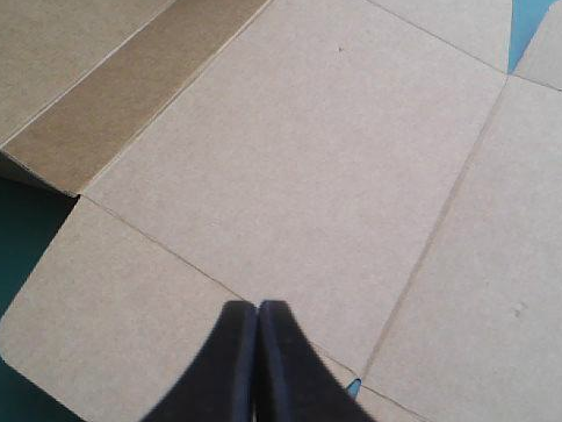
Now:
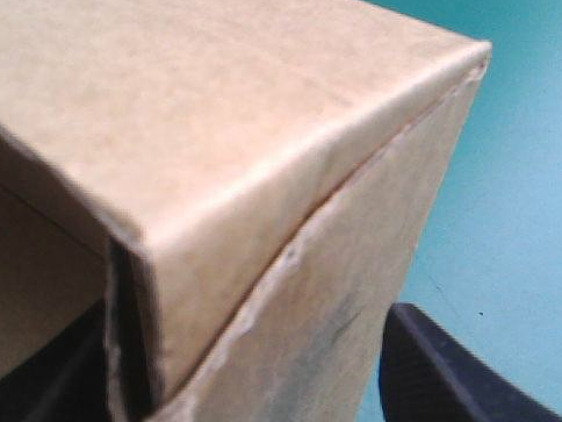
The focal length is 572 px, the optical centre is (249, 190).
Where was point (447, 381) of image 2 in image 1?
on the gripper
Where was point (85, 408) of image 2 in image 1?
on the gripper
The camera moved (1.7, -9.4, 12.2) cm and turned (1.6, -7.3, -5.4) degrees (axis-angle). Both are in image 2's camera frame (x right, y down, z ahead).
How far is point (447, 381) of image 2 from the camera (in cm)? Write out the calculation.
In image 1: it moves with the camera, so can't triangulate
Estimated depth ≈ 8.8 cm
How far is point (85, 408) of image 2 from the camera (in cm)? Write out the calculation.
In image 1: it moves with the camera, so can't triangulate
Estimated depth ≈ 9.4 cm
